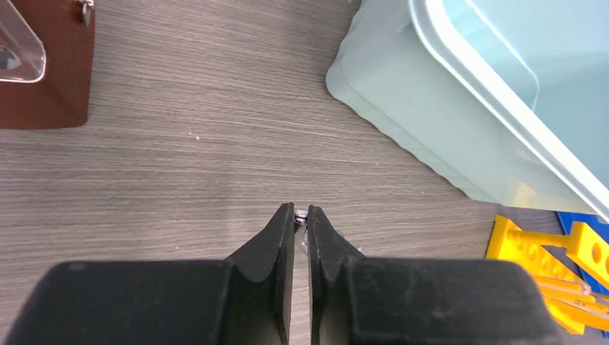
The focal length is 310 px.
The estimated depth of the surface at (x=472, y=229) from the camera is 0.377 metres.
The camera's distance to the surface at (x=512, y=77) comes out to 0.390 metres.
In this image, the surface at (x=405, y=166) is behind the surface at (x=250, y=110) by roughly 0.074 metres.
